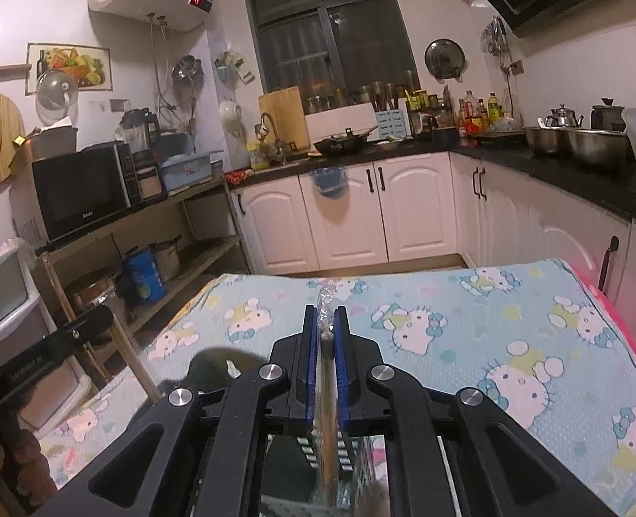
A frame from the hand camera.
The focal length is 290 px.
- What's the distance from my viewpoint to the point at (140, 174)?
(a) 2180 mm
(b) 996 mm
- b
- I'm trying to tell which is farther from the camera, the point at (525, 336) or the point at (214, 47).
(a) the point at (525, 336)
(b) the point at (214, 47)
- b
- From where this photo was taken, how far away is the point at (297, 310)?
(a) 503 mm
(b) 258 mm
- a
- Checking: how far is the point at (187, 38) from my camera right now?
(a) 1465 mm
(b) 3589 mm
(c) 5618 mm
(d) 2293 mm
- a
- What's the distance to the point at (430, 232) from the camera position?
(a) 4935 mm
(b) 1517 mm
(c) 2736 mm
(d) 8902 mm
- b
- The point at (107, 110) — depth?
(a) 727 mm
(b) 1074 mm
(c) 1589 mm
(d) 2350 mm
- b
